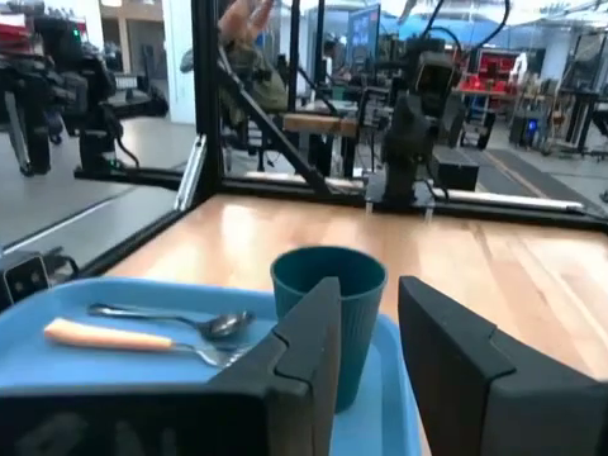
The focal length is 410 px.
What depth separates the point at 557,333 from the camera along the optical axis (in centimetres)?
39.9

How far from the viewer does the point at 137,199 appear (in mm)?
3062

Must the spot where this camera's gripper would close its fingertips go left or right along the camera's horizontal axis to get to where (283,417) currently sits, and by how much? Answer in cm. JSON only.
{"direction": "left", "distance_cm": 2.1}

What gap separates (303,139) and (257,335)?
5.305 ft

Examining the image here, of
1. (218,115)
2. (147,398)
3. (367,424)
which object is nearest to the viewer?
(147,398)

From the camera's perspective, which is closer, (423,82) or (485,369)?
(485,369)

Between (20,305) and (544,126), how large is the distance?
5.123m

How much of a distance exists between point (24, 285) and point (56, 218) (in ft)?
8.366

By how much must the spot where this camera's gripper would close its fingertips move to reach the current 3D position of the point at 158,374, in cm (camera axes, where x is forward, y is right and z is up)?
(22.9, -13.4, -9.9)

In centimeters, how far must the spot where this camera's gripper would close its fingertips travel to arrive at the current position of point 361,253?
20.2

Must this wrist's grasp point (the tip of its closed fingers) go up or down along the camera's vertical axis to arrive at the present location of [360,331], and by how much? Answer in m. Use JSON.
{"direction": "down", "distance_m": 0.050}

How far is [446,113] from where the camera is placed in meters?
0.566

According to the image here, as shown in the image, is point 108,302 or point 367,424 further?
point 108,302

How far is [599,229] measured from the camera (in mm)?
675

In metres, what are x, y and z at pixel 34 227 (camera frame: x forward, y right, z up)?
(2.463, -1.530, 0.004)

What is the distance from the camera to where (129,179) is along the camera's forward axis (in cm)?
83.6

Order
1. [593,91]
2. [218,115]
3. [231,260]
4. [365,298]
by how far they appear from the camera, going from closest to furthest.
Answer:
[365,298]
[231,260]
[218,115]
[593,91]

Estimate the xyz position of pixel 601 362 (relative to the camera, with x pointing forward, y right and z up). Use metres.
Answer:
(0.357, 0.275, -0.125)

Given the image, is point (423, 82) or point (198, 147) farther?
point (198, 147)

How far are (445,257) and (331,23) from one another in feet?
10.649

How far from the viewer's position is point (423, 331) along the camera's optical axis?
0.083 metres

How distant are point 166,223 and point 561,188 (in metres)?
3.460

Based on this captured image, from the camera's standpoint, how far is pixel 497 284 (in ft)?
1.624

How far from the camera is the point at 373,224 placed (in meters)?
0.678

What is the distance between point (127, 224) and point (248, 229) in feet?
7.135

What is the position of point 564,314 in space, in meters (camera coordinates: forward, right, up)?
(0.432, 0.289, -0.096)

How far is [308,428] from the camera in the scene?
0.051m
